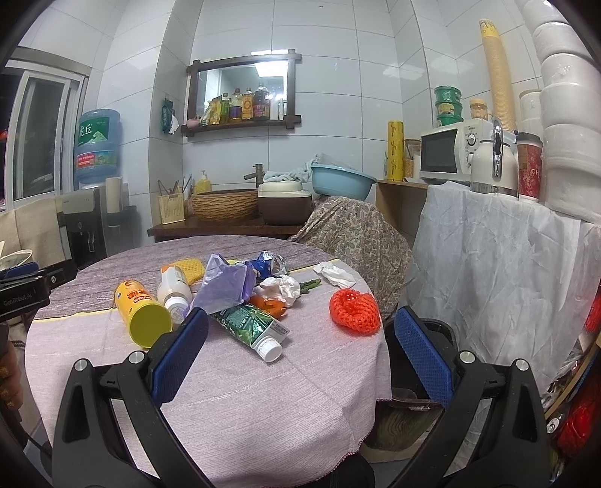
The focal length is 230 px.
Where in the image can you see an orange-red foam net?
[353, 306]

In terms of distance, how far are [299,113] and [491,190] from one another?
1177 millimetres

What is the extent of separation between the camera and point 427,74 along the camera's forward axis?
0.886 metres

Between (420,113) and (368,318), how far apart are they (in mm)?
1296

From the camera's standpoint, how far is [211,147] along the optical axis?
1.322 meters

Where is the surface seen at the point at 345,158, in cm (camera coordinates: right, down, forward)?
(27.6, -52.7, 137.1)

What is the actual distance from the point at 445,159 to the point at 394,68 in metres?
0.951

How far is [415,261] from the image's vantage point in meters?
0.841

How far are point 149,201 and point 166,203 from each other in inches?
4.09

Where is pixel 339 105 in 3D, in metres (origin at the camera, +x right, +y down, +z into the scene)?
(0.243, -0.869, 1.273)

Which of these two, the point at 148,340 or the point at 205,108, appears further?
the point at 205,108

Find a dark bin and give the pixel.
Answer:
(417,394)

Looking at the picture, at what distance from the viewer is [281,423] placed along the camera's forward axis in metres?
0.174

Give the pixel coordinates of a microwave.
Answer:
[447,156]

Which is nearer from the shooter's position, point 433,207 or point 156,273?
point 156,273

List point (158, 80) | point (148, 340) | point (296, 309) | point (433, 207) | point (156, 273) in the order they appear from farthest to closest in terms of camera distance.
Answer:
point (158, 80)
point (433, 207)
point (156, 273)
point (296, 309)
point (148, 340)

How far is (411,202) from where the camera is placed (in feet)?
4.182

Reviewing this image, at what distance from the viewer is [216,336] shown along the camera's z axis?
0.299m

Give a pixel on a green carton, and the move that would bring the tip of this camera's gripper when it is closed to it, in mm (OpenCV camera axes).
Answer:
(249,325), offset (-63, 62, 131)

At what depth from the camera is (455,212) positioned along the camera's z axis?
2.050ft

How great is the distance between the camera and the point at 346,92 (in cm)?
124.6
